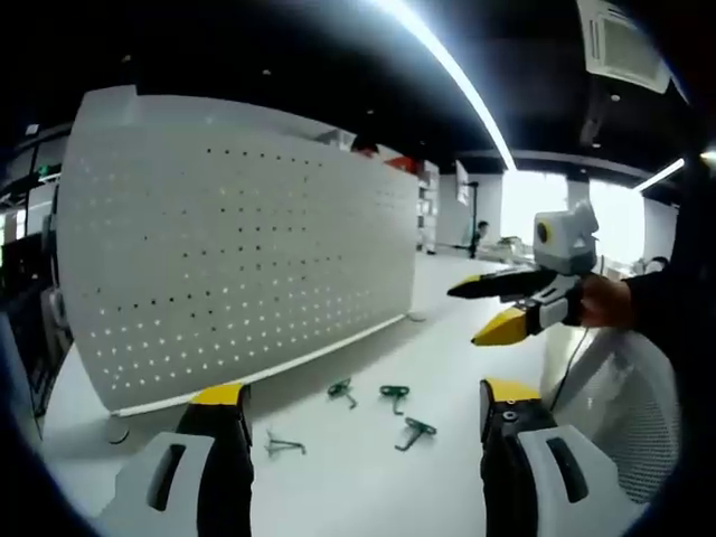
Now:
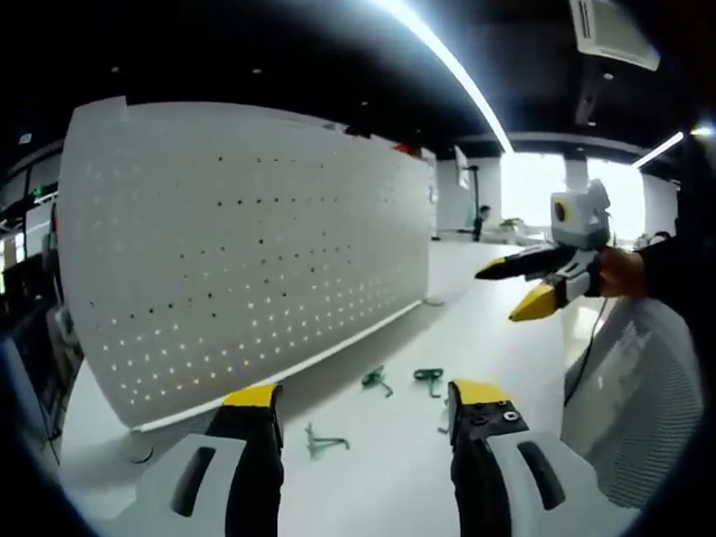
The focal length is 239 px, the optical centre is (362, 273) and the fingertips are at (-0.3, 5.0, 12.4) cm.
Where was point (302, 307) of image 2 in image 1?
[291, 311]
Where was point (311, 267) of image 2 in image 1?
[302, 275]
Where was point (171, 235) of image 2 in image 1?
[167, 235]
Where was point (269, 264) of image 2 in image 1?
[260, 269]
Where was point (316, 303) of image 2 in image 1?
[304, 309]
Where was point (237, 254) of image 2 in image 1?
[229, 257]
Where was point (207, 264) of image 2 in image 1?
[198, 265]
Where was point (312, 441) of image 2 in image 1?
[271, 442]
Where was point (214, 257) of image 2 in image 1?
[206, 259]
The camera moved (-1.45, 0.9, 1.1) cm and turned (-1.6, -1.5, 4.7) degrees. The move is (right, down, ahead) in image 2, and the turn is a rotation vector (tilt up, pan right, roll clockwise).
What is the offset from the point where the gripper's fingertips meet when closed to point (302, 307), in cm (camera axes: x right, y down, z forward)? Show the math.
Same point in image 1: (291, 311)
Lens distortion: small
Without the rotation = (291, 311) rotated by (1.6, 1.5, -4.7) degrees = (301, 309)
Shift in y = 309 - 307 = 2 px, too small to triangulate
Depth by eye ≈ 34.2 cm
Right of the camera ≈ -8.9 cm
Down from the camera ≈ 4.9 cm
Offset = (right, down, depth) - fingertips = (-8.9, 4.9, 34.2) - (-0.3, 5.0, 12.4) = (-8.6, -0.1, 21.8) cm
Between the fingers? no
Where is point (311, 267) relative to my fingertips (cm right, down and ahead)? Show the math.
Same point in image 1: (302, 275)
Lens distortion: small
Without the rotation = (302, 275) rotated by (1.6, 1.5, -4.7) degrees = (309, 273)
Shift in y = 273 - 267 = 6 px, too small to triangulate
Depth by eye ≈ 34.4 cm
Right of the camera ≈ -7.5 cm
Down from the camera ≈ -0.9 cm
Offset = (right, down, depth) - fingertips = (-7.5, -0.9, 34.4) - (-0.3, 5.0, 12.4) = (-7.2, -5.9, 22.0) cm
Between the fingers? no
